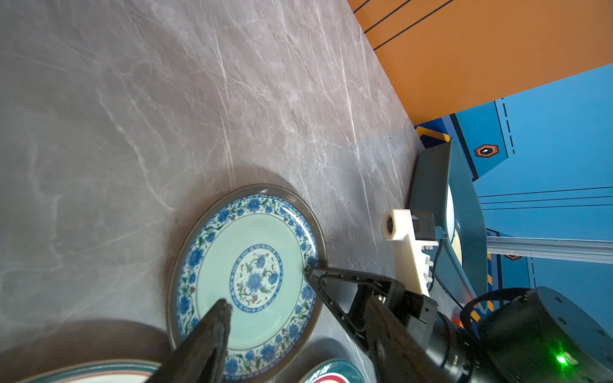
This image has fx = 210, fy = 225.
### Estimate the straight-line distance from the gripper tips to the teal patterned plate @ (252,275). Answer in a sentence.
The fingertips are 10.7 centimeters from the teal patterned plate @ (252,275).

